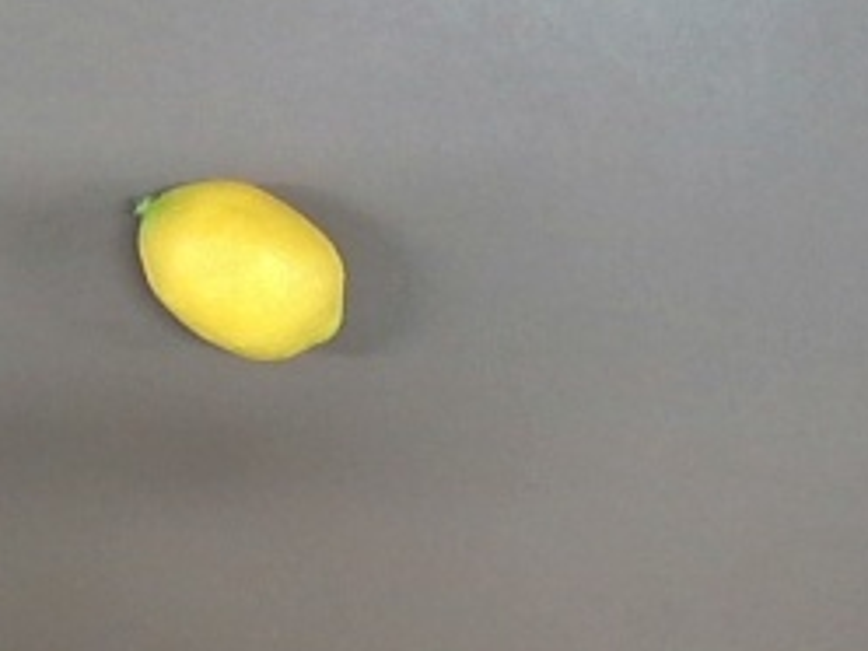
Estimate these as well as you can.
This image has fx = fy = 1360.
i wonder if the lemon is wider than 200 mm
Reply YES or NO.
NO

depth from camera for the lemon
Answer in a sentence.
The distance from the camera to the lemon comes out to 522 mm.

